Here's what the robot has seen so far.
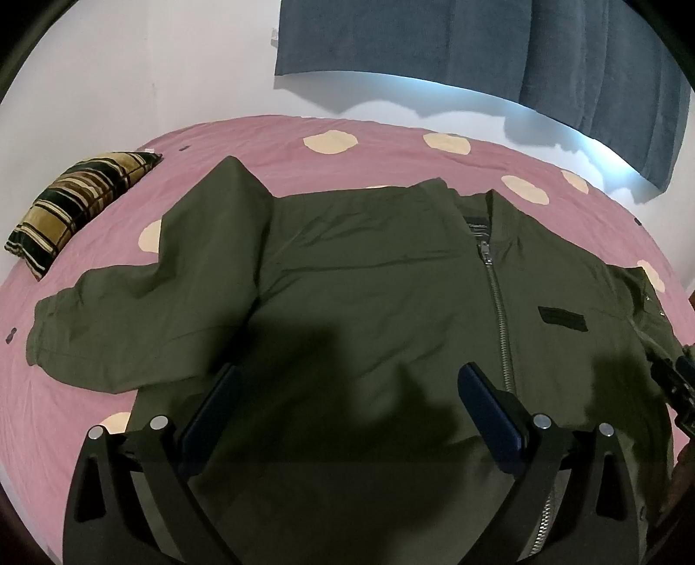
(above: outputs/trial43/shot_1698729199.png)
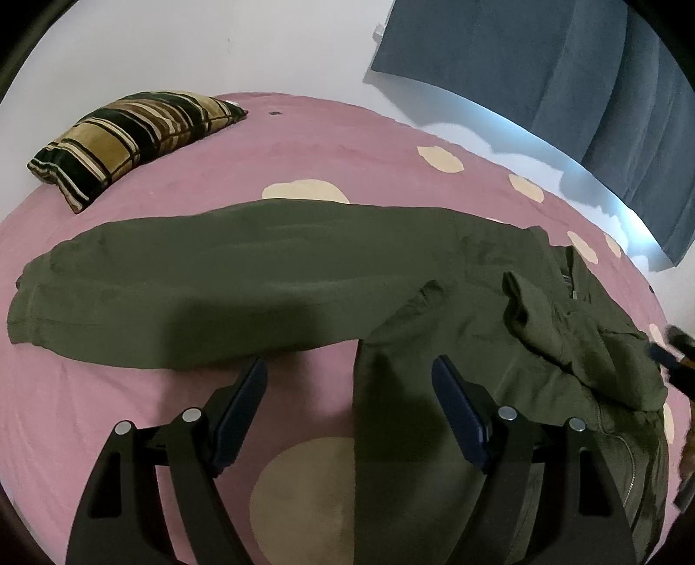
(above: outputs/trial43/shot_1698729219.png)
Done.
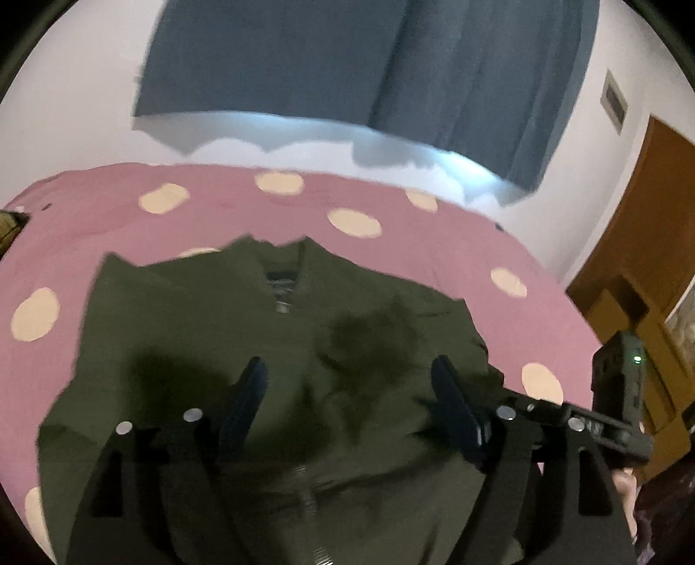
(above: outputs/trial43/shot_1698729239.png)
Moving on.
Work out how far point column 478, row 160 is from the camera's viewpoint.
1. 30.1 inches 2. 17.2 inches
1.

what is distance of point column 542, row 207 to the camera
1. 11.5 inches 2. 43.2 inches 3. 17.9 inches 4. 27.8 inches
2.

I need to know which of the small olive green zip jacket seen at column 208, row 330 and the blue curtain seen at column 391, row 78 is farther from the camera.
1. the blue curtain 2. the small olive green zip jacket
1.

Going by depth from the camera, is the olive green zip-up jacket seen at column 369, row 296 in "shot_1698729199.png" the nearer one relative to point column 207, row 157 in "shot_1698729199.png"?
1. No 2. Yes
2.

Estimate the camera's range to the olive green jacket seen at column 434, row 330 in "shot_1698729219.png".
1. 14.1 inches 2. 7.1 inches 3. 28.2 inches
2.

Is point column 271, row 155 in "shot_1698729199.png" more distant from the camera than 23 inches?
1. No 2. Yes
1.

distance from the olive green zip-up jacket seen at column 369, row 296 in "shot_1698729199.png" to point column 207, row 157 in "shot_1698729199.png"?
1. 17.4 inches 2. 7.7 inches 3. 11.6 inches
1.

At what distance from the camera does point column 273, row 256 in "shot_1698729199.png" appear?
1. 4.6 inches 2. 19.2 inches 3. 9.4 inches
3.

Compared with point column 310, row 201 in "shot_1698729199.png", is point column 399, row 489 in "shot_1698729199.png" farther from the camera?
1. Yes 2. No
2.

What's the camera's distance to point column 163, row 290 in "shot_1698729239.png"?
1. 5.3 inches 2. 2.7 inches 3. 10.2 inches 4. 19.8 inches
3.

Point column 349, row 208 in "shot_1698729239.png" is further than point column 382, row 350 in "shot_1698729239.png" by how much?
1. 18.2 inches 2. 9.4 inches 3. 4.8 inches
2.

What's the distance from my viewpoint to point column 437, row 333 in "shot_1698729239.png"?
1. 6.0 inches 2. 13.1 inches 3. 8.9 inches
2.

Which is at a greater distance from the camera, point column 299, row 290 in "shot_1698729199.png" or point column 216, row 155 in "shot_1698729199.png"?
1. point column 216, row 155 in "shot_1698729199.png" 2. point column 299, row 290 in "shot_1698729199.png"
1.

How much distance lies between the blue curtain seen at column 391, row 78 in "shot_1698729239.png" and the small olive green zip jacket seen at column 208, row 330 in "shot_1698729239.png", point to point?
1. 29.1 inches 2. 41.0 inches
1.

